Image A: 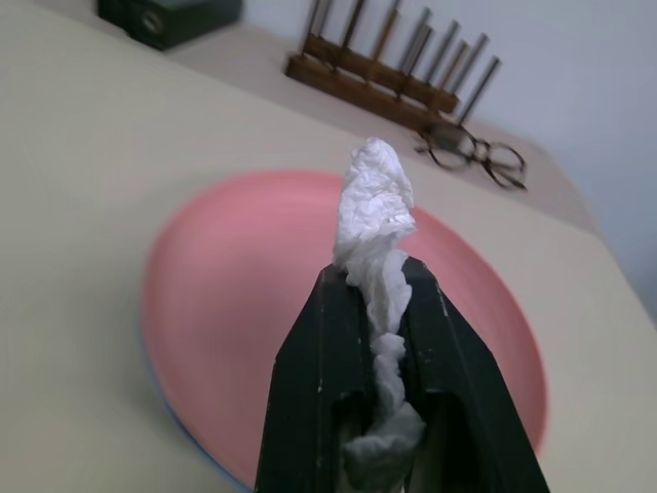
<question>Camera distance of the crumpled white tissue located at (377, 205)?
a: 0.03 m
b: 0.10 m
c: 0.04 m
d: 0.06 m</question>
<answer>b</answer>
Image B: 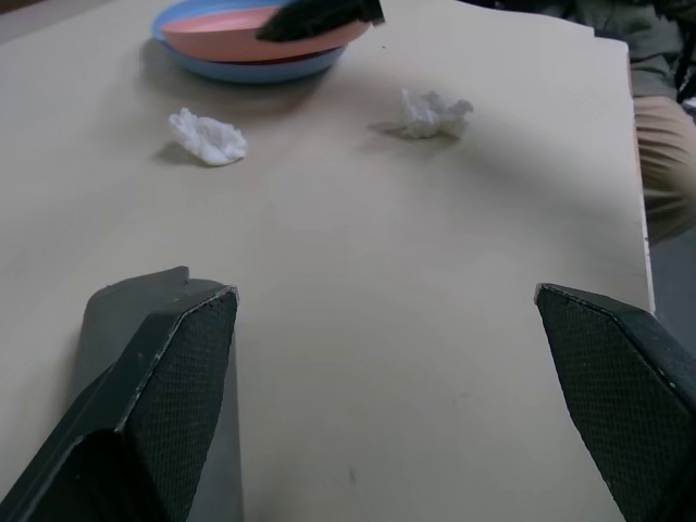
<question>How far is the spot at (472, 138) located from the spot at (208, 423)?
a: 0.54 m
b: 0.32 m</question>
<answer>b</answer>
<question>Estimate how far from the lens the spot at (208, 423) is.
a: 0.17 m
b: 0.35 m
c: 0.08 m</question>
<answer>c</answer>
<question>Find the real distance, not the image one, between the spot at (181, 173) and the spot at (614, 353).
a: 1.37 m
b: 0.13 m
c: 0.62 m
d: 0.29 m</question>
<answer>d</answer>
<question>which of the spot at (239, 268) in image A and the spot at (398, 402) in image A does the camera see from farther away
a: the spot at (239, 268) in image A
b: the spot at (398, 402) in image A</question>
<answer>a</answer>
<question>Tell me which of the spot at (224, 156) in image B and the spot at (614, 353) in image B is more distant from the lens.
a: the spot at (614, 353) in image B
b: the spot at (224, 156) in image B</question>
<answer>b</answer>
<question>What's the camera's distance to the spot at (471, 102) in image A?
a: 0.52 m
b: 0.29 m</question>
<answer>a</answer>
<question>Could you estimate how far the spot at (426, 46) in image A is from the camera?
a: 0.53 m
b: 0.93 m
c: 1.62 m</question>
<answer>a</answer>
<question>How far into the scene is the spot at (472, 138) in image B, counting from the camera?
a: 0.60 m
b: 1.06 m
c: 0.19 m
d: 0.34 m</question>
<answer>d</answer>
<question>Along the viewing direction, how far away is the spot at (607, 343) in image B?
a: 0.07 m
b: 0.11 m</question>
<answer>a</answer>
